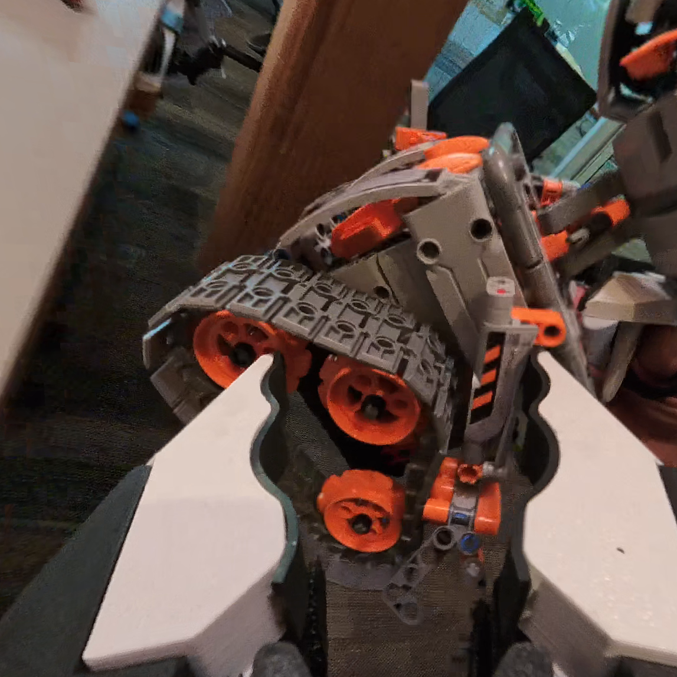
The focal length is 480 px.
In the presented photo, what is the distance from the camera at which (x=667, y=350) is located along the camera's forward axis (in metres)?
0.188

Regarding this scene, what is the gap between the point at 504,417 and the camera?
129 millimetres

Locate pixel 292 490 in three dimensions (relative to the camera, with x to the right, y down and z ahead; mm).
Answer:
(-15, 56, 168)

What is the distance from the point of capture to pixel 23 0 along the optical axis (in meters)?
0.449

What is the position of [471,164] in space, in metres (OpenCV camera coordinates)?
(0.038, -0.046, 0.135)

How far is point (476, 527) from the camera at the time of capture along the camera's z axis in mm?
134

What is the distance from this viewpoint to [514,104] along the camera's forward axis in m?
1.581

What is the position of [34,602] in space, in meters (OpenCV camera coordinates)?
(-0.041, 0.038, 0.068)

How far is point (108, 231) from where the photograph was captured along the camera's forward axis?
164.2 cm

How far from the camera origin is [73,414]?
48.66 inches

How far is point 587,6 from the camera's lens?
233.2 centimetres

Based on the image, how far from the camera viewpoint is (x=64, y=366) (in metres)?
1.304
